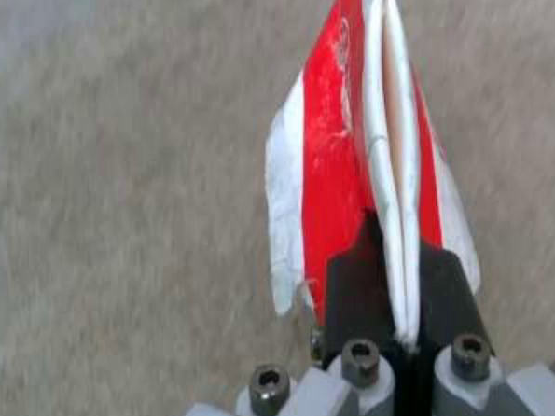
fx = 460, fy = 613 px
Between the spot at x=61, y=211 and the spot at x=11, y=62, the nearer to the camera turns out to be the spot at x=61, y=211.
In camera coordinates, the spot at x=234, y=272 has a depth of 23.0 cm.
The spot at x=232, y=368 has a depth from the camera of 20.7 cm.
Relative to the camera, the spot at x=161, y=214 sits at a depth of 26.4 cm.
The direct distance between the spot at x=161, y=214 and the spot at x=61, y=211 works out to 7.1 cm.
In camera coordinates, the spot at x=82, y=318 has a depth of 25.1 cm.
